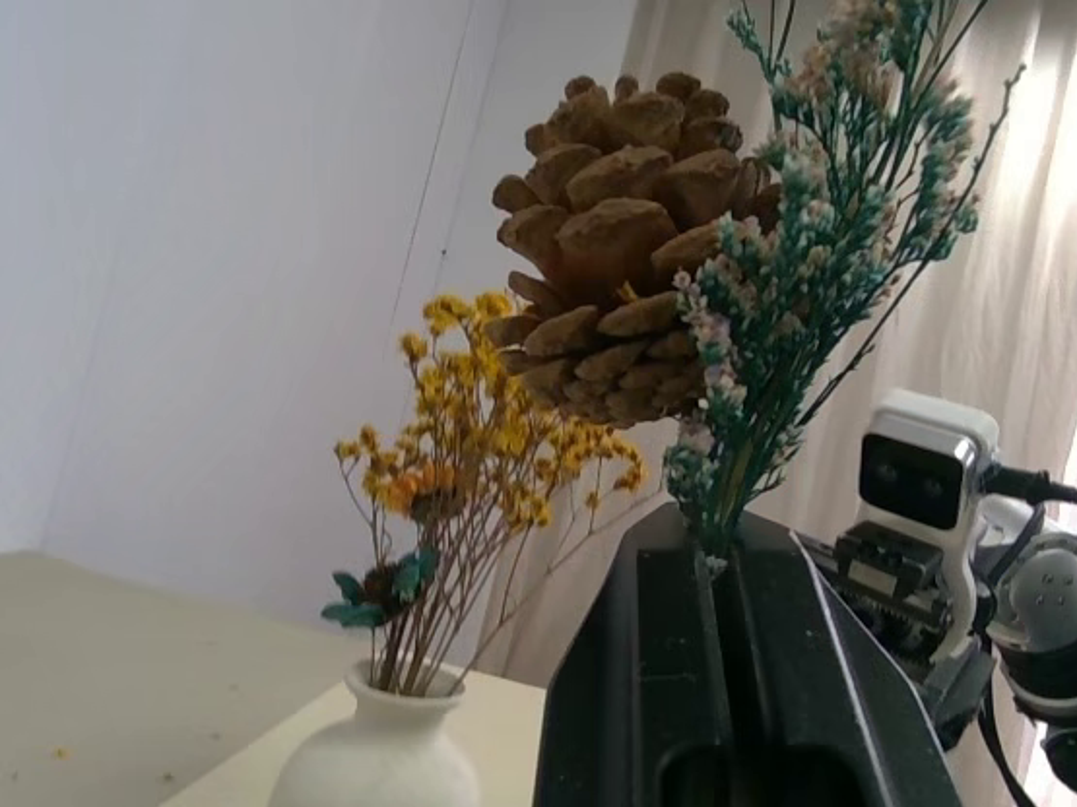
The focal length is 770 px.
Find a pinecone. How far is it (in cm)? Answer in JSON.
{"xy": [631, 183], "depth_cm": 10.5}
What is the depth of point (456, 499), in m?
0.301
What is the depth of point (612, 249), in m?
0.104
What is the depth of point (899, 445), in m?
0.279
